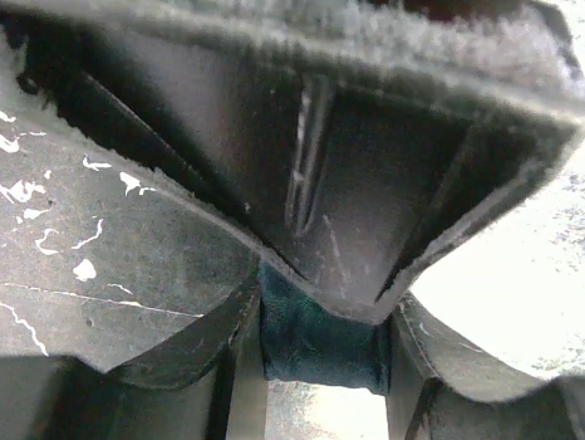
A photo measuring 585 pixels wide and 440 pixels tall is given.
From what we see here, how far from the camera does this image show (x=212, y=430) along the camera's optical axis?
0.253 ft

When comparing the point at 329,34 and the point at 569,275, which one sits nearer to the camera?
the point at 329,34

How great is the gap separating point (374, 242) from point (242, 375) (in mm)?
40

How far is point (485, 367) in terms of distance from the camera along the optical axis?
0.257 ft

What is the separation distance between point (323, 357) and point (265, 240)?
44 millimetres

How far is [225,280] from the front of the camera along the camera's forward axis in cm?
15.6

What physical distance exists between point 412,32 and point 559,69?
0.014 m

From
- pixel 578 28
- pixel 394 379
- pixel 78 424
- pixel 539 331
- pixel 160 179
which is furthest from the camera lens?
pixel 539 331

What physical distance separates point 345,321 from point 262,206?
0.165 ft

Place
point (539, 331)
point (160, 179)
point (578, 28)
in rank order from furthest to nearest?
point (539, 331) → point (578, 28) → point (160, 179)

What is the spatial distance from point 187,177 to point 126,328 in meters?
0.108

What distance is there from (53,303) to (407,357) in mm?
123

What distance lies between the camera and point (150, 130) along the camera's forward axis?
6.7 centimetres

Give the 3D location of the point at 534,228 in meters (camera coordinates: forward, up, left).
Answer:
(0.143, -0.002, -0.074)

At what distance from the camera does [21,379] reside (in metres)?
0.038

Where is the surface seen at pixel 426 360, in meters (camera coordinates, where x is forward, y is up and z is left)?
(0.081, -0.024, -0.023)

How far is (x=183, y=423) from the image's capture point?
64 mm

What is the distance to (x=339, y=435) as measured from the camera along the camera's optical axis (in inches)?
6.56

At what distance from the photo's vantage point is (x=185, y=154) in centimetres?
6.8

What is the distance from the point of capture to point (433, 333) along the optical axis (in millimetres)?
97

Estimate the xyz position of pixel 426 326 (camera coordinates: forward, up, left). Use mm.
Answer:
(101, -22, -28)

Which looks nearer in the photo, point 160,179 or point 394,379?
point 160,179

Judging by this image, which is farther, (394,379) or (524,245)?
(524,245)
